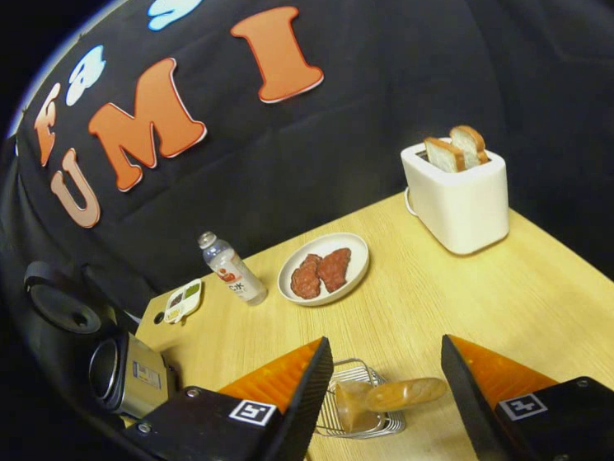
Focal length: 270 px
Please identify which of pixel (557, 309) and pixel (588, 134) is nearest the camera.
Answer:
pixel (557, 309)
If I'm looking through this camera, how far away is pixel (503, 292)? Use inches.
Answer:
11.5
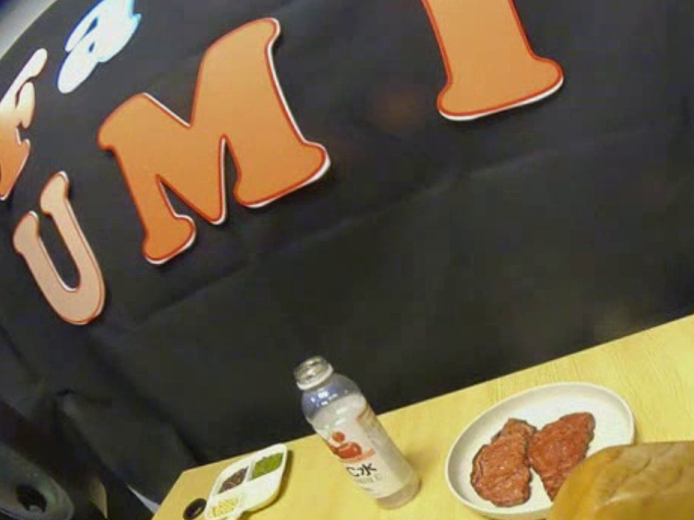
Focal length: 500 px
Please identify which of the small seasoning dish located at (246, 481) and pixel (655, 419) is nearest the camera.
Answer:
pixel (655, 419)
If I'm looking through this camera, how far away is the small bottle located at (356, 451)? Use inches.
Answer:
18.4
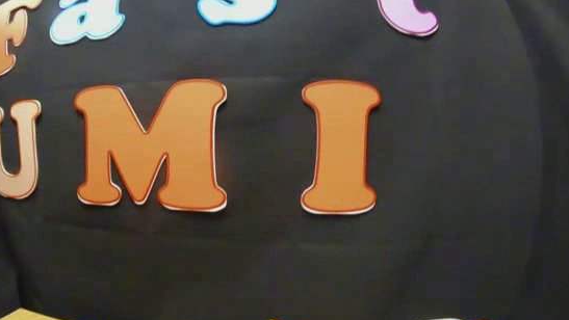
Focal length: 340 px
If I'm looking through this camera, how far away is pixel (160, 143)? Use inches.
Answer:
27.5
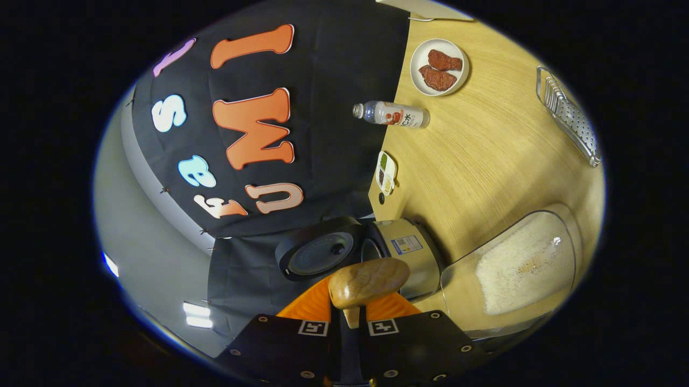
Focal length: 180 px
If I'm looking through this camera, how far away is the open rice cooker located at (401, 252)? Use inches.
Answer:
12.4
